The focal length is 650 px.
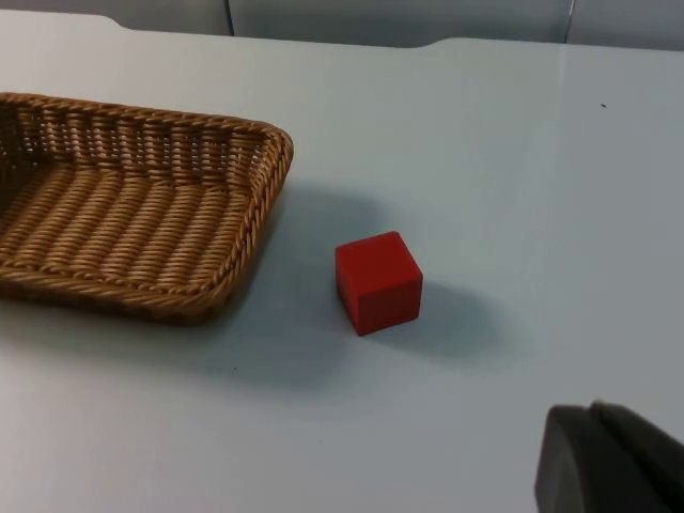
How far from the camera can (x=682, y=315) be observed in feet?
1.59

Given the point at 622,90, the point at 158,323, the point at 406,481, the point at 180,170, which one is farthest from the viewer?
the point at 622,90

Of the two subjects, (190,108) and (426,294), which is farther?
(190,108)

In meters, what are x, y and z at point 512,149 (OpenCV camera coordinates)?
(0.161, -0.119, 0.616)

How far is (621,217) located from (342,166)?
247mm

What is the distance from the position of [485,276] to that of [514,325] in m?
0.05

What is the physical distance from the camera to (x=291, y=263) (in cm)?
52.8

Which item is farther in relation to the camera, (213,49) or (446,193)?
(213,49)

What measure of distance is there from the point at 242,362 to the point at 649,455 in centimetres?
38.7

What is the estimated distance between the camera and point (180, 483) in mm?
409

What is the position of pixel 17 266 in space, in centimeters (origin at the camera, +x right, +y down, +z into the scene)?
(-23.4, -0.6, 47.6)

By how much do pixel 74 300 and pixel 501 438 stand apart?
32.4 cm

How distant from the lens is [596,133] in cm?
62.8

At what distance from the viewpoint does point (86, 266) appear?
0.52 meters

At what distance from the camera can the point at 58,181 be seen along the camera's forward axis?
1.944 ft

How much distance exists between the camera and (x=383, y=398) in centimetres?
44.5

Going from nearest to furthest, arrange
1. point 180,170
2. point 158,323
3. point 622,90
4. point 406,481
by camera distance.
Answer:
1. point 406,481
2. point 158,323
3. point 180,170
4. point 622,90

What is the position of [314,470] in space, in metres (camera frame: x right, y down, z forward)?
(-0.016, 0.123, 0.412)

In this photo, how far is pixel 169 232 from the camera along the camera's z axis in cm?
54.0

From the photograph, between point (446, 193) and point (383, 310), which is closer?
point (383, 310)

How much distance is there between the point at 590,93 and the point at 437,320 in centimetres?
33.9

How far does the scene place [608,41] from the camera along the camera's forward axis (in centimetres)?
75.0

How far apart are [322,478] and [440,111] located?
40.0 cm
